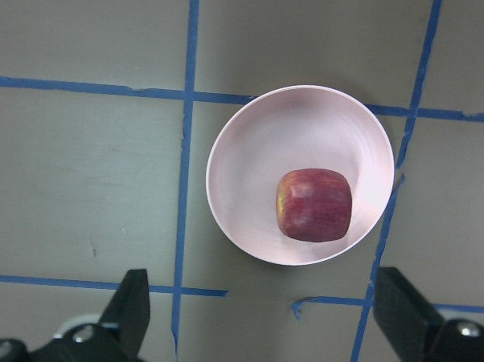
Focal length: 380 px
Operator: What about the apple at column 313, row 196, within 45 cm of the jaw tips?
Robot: Yes
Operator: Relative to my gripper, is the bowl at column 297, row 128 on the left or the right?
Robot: Right
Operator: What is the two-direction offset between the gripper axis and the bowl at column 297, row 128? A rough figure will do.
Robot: Right: 5 cm; up: 5 cm
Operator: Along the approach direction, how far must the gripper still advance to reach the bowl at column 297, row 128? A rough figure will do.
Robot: 26 cm
